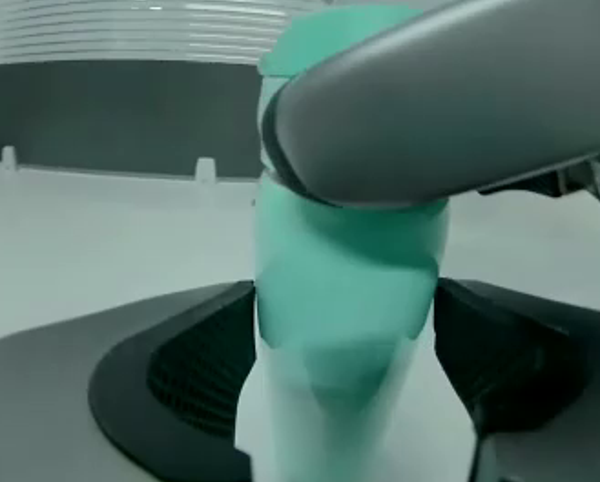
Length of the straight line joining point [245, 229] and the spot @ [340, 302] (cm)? 38.3
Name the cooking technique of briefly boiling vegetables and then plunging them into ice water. Blanching
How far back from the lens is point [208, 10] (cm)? 44.2
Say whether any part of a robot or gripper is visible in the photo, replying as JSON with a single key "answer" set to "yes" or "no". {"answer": "yes"}
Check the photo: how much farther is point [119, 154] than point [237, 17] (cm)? 11.1
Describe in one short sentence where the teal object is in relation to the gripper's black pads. The teal object is between the gripper's two black pads.
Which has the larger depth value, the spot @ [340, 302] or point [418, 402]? point [418, 402]
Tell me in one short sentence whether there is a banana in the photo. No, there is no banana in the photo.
